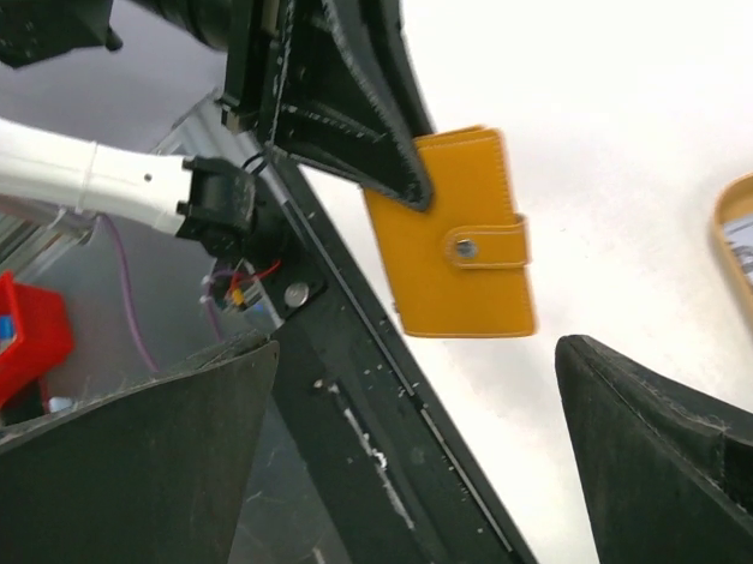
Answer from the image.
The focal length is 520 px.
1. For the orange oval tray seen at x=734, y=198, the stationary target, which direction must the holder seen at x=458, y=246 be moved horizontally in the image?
Right
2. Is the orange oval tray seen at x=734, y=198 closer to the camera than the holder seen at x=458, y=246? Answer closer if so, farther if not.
Farther
